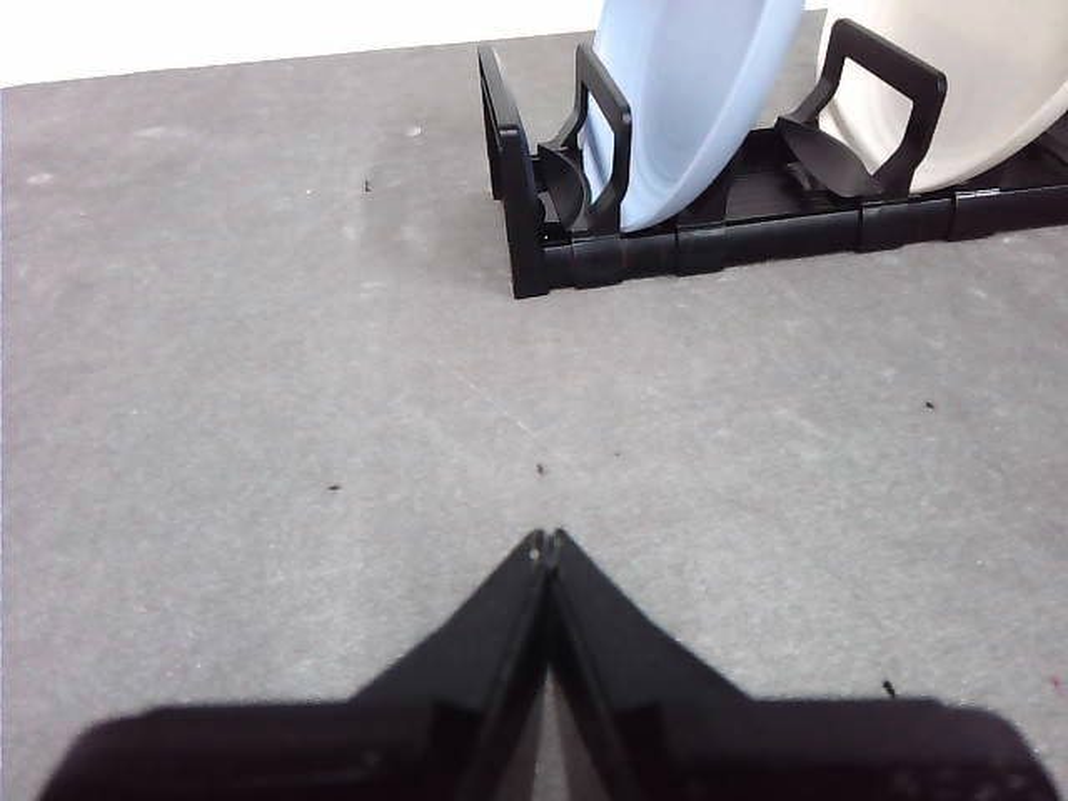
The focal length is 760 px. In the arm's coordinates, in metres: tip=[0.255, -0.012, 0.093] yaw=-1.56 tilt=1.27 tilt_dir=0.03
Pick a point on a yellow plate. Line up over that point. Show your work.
Yellow plate: pixel (985, 85)
Spot straight below the gripper: (563, 789)
Error right in the picture ≈ 0.206 m
Error up in the picture ≈ 0.284 m
Picture right, in the arm's axes = (cos(yaw), sin(yaw)) = (cos(-1.56), sin(-1.56)) = (0.011, -1.000)
Picture up, in the arm's axes = (-sin(yaw), cos(yaw)) = (1.000, 0.011)
Move = error right · picture right + error up · picture up = 0.206 · (0.011, -1.000) + 0.284 · (1.000, 0.011) = (0.286, -0.203) m
New position = tip + move = (0.255, -0.012) + (0.286, -0.203) = (0.541, -0.215) m
Distance to move = √(0.286² + (-0.203)²) = 0.351 m
Lined up already (within 0.02 m)? 0.351 ≥ 0.02, so no
